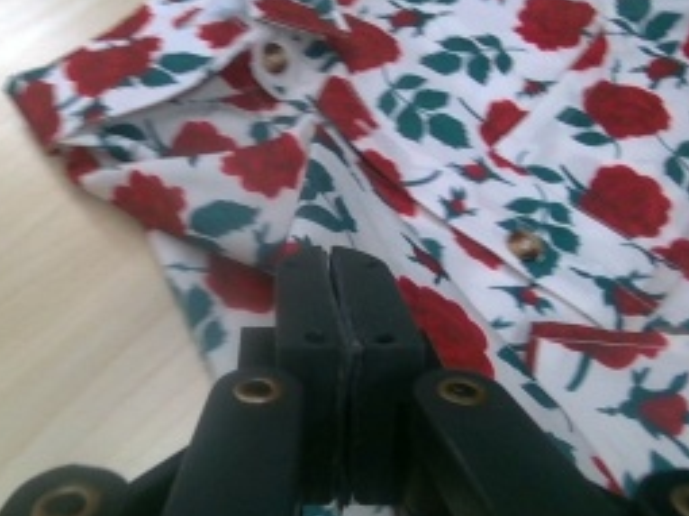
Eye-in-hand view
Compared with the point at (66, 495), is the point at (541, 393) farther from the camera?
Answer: Yes.
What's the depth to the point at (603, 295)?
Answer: 0.212m.
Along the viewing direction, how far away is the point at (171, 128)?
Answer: 0.217m.
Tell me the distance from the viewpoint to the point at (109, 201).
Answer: 0.205m.
